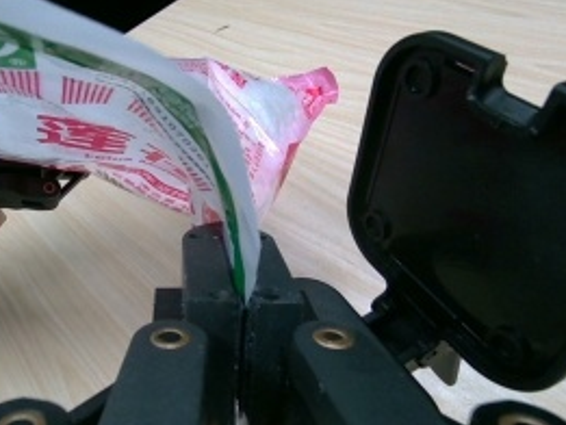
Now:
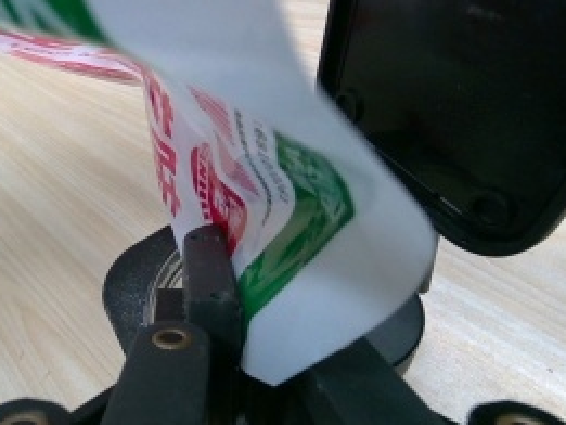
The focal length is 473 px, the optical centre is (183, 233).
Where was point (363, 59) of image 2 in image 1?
[390, 188]
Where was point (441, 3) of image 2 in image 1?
[460, 163]
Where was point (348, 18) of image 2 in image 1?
[376, 152]
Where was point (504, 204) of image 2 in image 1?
[520, 344]
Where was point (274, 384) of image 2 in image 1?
on the gripper
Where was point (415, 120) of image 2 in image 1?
[438, 251]
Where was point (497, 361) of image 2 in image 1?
out of view
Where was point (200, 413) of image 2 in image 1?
on the gripper
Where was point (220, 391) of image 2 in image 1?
on the gripper
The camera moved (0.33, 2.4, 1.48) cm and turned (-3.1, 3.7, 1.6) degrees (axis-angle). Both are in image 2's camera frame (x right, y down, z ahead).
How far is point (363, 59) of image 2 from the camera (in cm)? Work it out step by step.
Same point in image 1: (390, 188)
Lens distortion: small
With the camera's turn undone = (390, 188) rotated by (3.1, -3.7, -1.6) degrees = (354, 158)
Disparity in y = 158 - 59 = 99 px
Pixels from centre = 158 - 233 = -75 px
Depth = (focal length * move down - pixels from centre * move ahead) / disparity = (473 * 2.4 - (-75) * 1.48) / 99 = (1135.2 - (-111)) / 99 = 1246.2 / 99 = 12.6 cm
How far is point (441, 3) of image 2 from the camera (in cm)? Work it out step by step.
Same point in image 1: (460, 163)
Lens distortion: small
With the camera's turn undone = (460, 163) rotated by (3.1, -3.7, -1.6) degrees = (421, 132)
Disparity in y = 132 - 3 = 129 px
Pixels from centre = 132 - 233 = -101 px
Depth = (focal length * move down - pixels from centre * move ahead) / disparity = (473 * 2.4 - (-101) * 1.48) / 129 = (1135.2 - (-149.48)) / 129 = 1284.68 / 129 = 10.0 cm
